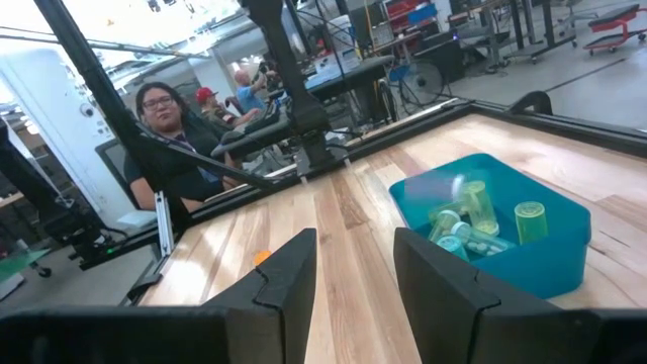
Is it the basket at column 551, row 248 or the spot at pixel column 162, row 186 that's closer to the camera?

the basket at column 551, row 248

Check which of the spot at pixel column 406, row 302 and the spot at pixel column 585, row 44 is farther from the camera.

the spot at pixel column 585, row 44

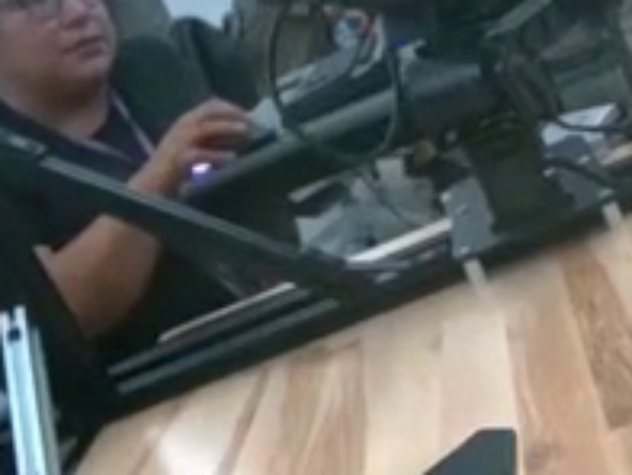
Is it the spot at pixel column 392, row 422 or the spot at pixel column 59, row 184 that's closer to the camera?

the spot at pixel column 392, row 422

Check which of the spot at pixel column 476, row 466 and the spot at pixel column 556, row 223 is farther from the camera.

the spot at pixel column 556, row 223

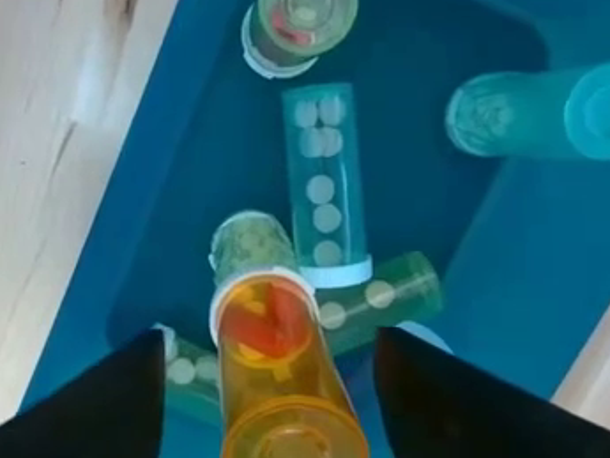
Is it the spot at pixel column 71, row 108 or the orange bottle at column 283, row 393 that's closer to the camera?

the orange bottle at column 283, row 393

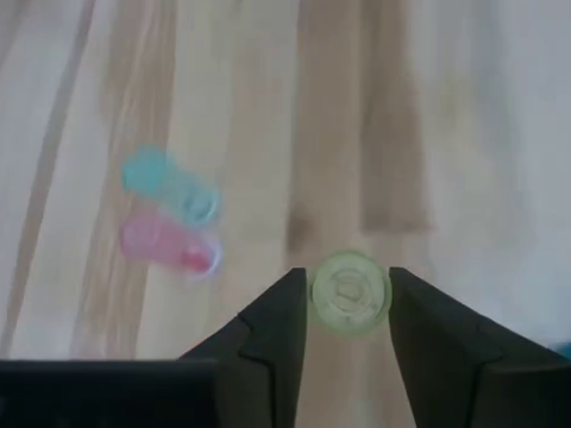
Is it the spot at pixel column 460, row 319 or the spot at pixel column 302, row 19 that's closer to the camera?

the spot at pixel column 460, row 319

